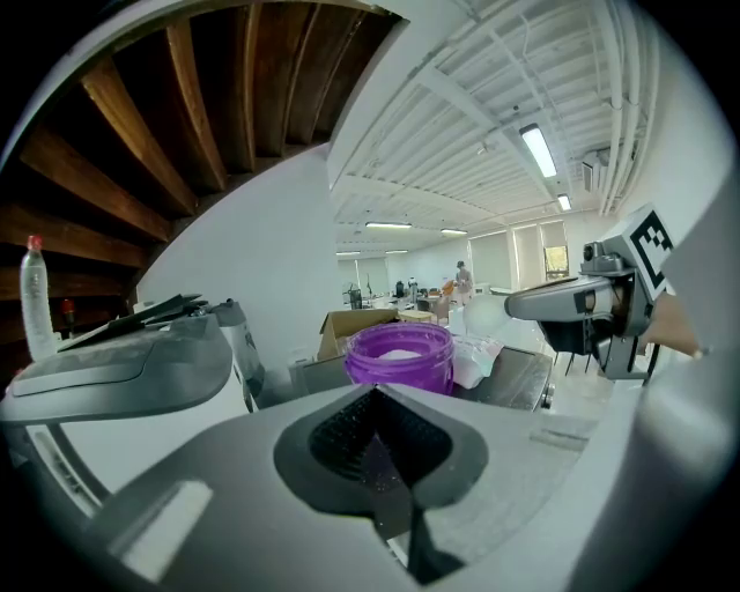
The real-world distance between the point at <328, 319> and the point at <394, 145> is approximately 195.9cm.
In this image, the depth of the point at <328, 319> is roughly 98.6cm.
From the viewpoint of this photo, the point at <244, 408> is 29.0cm away.
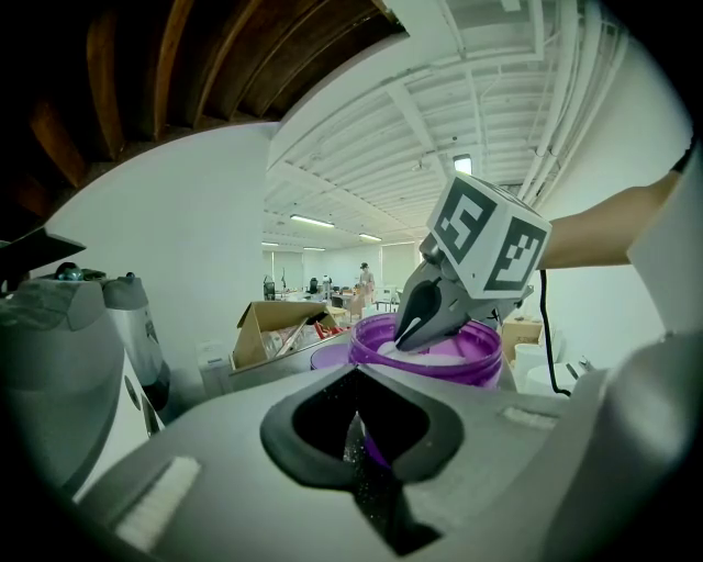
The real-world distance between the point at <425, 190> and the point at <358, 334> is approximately 318.6cm.
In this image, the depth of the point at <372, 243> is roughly 497.4cm.
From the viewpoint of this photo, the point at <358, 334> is 19.8cm away.
